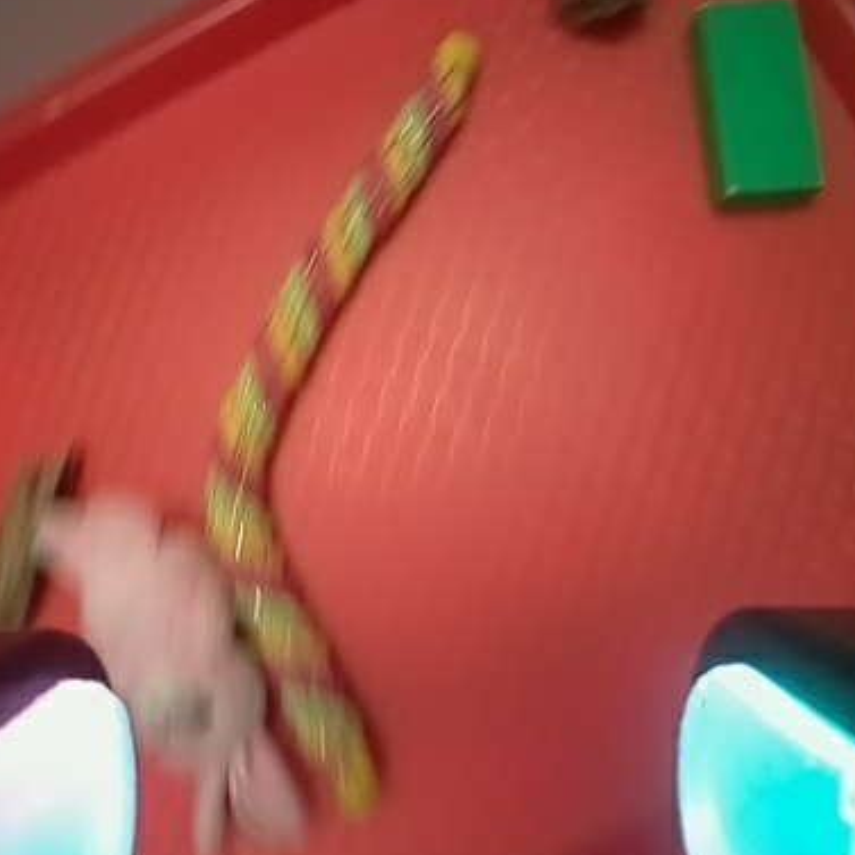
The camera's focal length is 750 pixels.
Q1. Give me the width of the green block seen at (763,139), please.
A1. 3.2 cm

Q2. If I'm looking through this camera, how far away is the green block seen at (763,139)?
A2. 21.6 cm

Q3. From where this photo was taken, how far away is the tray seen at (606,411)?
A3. 22.4 cm

